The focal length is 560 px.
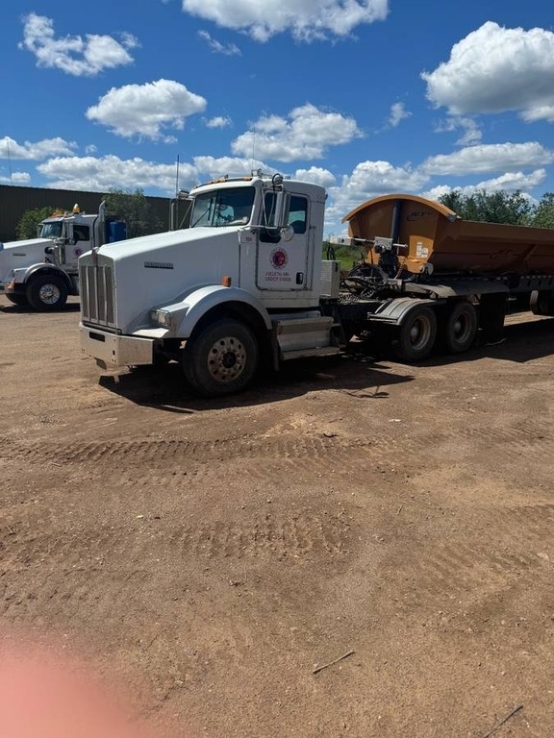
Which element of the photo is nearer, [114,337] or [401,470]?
[401,470]

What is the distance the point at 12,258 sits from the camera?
15844 millimetres

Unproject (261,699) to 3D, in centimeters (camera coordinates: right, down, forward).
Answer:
(-7, 143, 240)

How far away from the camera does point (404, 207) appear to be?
988 cm

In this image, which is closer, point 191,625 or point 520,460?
point 191,625

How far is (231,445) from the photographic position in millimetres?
5297

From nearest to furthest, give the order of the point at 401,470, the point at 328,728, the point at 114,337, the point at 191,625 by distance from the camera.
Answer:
1. the point at 328,728
2. the point at 191,625
3. the point at 401,470
4. the point at 114,337

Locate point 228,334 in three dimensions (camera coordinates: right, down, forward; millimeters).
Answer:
(-606, -426, 6930)

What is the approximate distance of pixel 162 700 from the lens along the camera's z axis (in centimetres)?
239

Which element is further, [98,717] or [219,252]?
[219,252]

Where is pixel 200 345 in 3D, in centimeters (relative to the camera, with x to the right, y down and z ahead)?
(-92, -28, 670)

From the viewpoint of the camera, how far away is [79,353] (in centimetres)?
965

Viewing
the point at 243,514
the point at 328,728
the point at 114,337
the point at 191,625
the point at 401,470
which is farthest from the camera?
the point at 114,337

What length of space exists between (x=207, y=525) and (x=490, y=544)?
188cm

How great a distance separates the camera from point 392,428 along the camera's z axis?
5.84m

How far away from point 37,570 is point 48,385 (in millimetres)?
4526

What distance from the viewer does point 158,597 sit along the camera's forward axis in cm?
306

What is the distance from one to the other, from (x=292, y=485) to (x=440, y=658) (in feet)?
6.39

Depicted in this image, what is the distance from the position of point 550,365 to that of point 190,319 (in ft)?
20.7

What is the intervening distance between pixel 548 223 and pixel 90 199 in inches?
1286

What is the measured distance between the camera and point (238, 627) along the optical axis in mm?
2844

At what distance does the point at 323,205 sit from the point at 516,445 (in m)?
4.42

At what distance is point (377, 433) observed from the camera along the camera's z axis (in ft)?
18.5
